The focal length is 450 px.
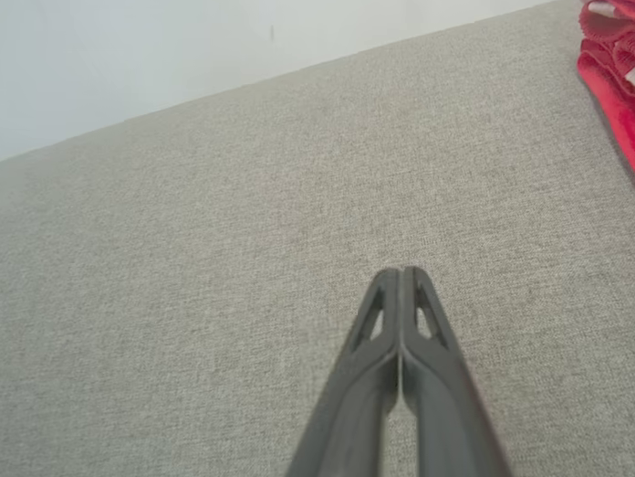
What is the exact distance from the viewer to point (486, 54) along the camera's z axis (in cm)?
32.1

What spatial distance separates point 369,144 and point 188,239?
11.9 cm

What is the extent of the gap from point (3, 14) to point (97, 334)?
1.974ft

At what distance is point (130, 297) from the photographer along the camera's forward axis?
0.258 m

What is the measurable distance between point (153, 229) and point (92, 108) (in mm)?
518

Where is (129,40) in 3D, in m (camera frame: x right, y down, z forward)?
(-0.241, -0.258, 0.661)

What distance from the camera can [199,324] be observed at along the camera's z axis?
225 mm

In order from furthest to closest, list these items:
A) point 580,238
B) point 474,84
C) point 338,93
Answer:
point 338,93
point 474,84
point 580,238

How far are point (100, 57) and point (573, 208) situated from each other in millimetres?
676

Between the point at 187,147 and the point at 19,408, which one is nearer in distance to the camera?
the point at 19,408

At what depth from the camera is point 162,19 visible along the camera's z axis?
2.093ft

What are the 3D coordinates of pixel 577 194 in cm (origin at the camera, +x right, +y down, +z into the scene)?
(11.8, -2.1, 18.7)

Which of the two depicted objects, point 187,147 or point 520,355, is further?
point 187,147

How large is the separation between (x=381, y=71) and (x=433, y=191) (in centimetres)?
17.4

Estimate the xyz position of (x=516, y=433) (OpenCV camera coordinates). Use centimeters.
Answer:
(6.6, 6.5, 13.5)

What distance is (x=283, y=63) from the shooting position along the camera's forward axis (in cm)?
64.8

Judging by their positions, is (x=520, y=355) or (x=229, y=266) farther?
(x=229, y=266)

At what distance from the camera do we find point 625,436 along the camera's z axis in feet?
0.396

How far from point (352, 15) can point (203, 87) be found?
232 millimetres

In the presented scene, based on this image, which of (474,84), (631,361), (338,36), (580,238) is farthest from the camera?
(338,36)

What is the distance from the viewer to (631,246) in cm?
16.0

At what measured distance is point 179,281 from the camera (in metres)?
0.252

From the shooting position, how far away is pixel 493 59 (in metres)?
0.309
